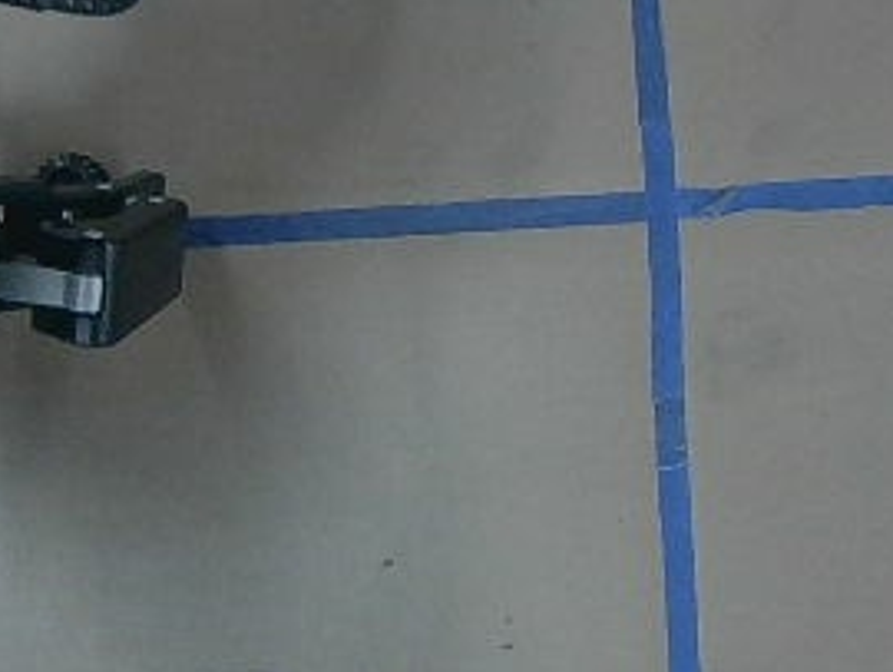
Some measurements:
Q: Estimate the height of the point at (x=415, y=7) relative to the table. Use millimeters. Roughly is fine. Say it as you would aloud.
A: zero millimetres
